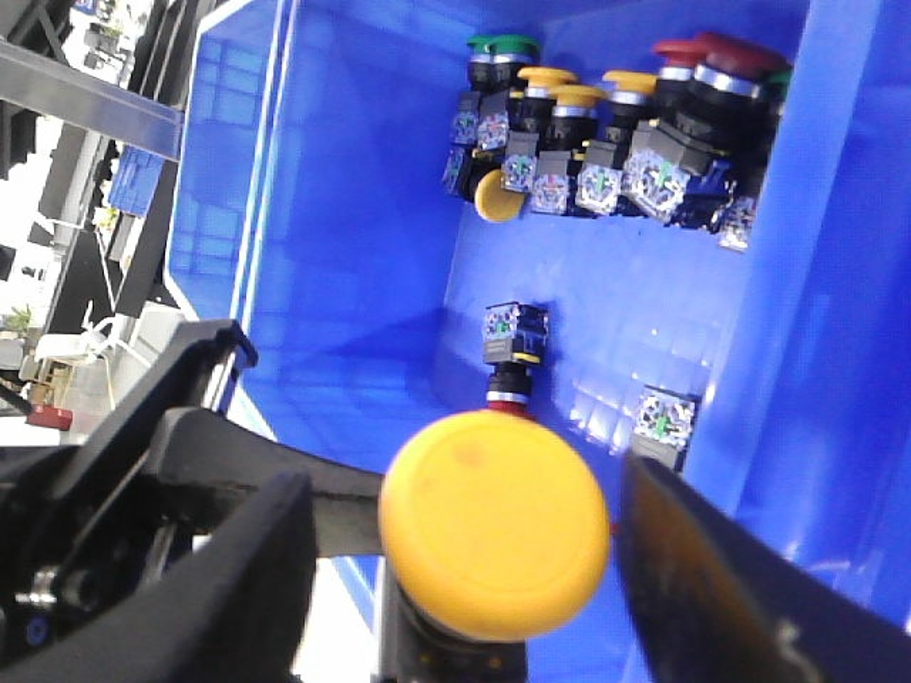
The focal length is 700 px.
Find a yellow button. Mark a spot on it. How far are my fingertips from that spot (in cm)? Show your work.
Where the fingertips would meet: pixel (469, 517), depth ≈ 11.7 cm
Yellow button: pixel (494, 527), depth ≈ 10.5 cm
Ahead = object depth - fingertip depth = 10.5 - 11.7 = -1.2 cm
Right of the fingertips ≈ 0.4 cm
Down from the fingertips ≈ -0.2 cm
Straight-line distance = √(ahead² + right² + down²) = √((-1.2)² + 0.4² + (-0.2)²) = 1.3 cm
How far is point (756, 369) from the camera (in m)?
0.150
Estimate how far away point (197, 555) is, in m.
0.087
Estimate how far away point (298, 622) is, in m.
0.107
